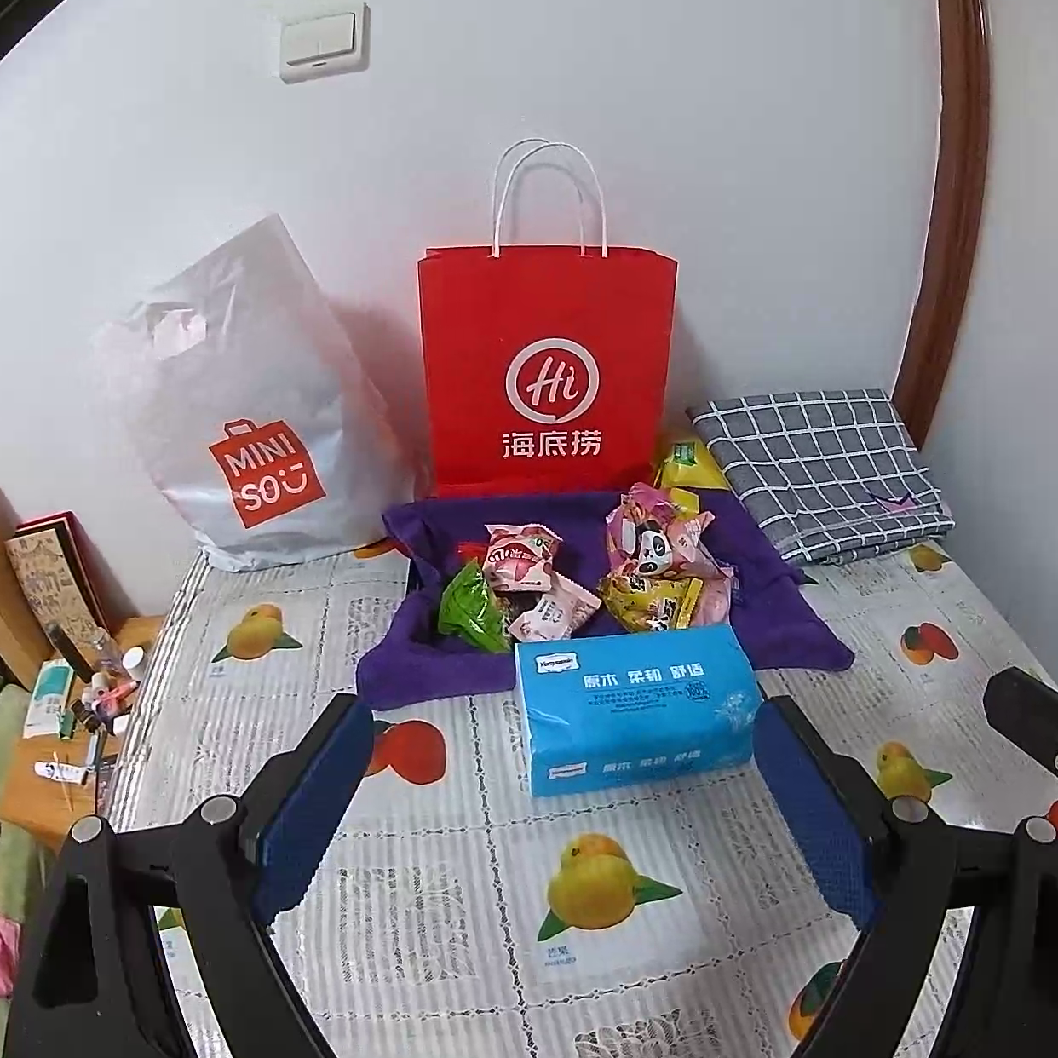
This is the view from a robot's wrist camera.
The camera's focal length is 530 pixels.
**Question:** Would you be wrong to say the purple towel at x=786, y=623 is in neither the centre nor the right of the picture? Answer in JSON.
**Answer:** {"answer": "yes"}

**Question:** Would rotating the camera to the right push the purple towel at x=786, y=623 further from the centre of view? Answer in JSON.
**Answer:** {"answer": "no"}

